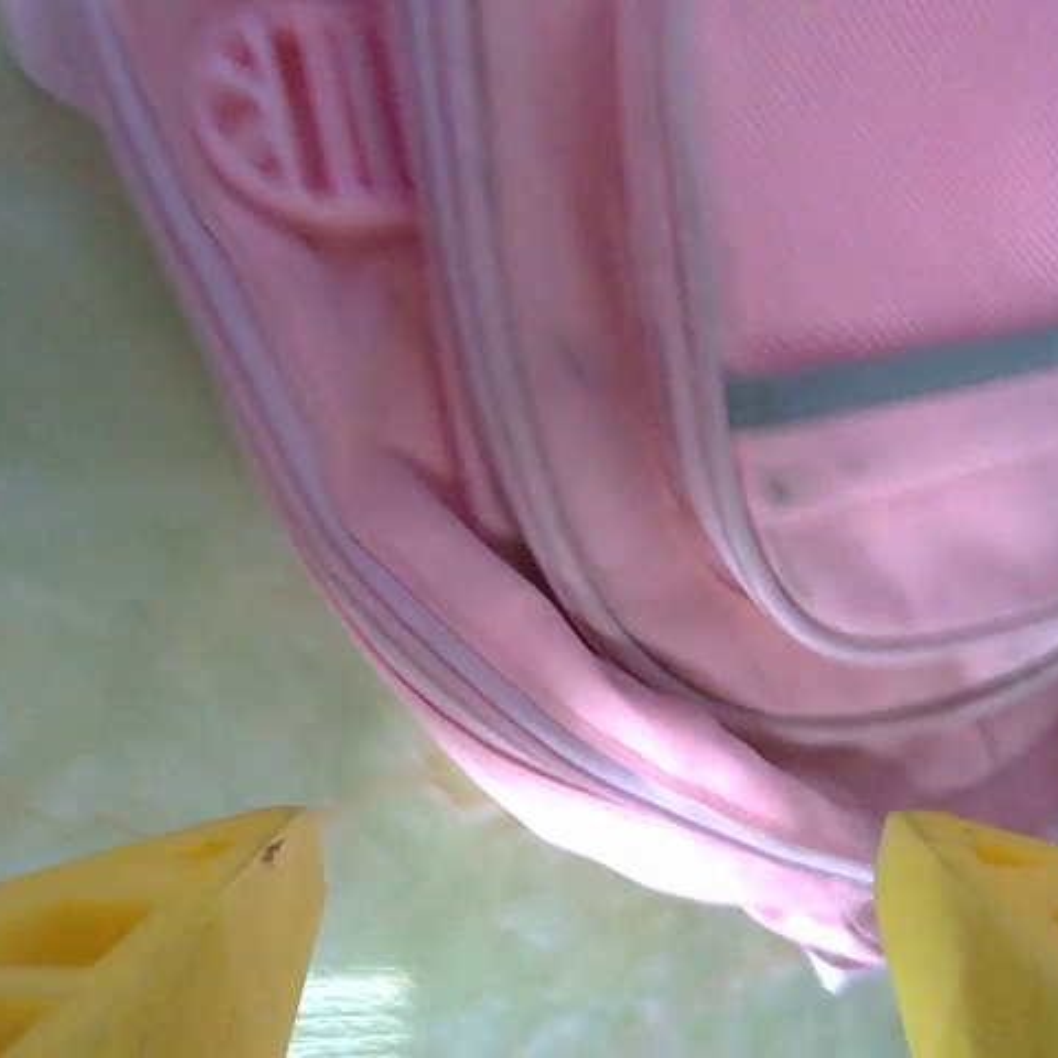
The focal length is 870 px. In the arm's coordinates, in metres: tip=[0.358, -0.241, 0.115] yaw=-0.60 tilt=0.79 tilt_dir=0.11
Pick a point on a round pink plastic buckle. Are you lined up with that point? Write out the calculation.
Round pink plastic buckle: at (292, 100)
Where the gripper would land, going straight down: (299, 660)
Error right in the picture ≈ -0.015 m
Error up in the picture ≈ 0.093 m
Picture right, in the arm's axes = (cos(yaw), sin(yaw)) = (cos(-0.60), sin(-0.60)) = (0.825, -0.565)
Picture up, in the arm's axes = (-sin(yaw), cos(yaw)) = (0.565, 0.825)
Move = error right × picture right + error up × picture up = -0.015 × (0.825, -0.565) + 0.093 × (0.565, 0.825) = (0.040, 0.085) m
Goal = tip + move = (0.358, -0.241) + (0.040, 0.085) = (0.398, -0.156) m
Length of the move = √(0.040² + 0.085²) = 0.094 m
Lined up (within 0.02 m)? 0.094 ≥ 0.02, so no
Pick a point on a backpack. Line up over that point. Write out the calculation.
Backpack: at (757, 397)
Where the gripper would land, going straight down: (299, 660)
Error right in the picture ≈ 0.048 m
Error up in the picture ≈ 0.050 m
Picture right, in the arm's axes = (cos(yaw), sin(yaw)) = (cos(-0.60), sin(-0.60)) = (0.825, -0.565)
Picture up, in the arm's axes = (-sin(yaw), cos(yaw)) = (0.565, 0.825)
Move = error right × picture right + error up × picture up = 0.048 × (0.825, -0.565) + 0.050 × (0.565, 0.825) = (0.068, 0.014) m
Goal = tip + move = (0.358, -0.241) + (0.068, 0.014) = (0.426, -0.227) m
Length of the move = √(0.068² + 0.014²) = 0.069 m
Lined up already (within 0.02 m)? 0.069 ≥ 0.02, so no
